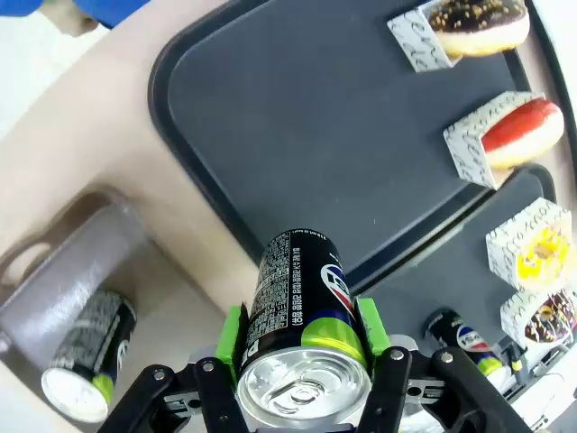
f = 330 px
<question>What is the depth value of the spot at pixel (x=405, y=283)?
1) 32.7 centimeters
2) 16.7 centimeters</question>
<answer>1</answer>
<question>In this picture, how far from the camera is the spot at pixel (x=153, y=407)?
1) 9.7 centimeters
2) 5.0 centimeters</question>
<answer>1</answer>
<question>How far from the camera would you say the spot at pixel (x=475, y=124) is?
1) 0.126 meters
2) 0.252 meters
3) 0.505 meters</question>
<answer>2</answer>
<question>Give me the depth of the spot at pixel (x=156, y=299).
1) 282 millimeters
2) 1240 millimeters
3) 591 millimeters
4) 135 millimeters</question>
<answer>1</answer>
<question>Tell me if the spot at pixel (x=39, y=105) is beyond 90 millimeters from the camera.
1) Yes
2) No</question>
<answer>1</answer>
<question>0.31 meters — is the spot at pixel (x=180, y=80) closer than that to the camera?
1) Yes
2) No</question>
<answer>1</answer>
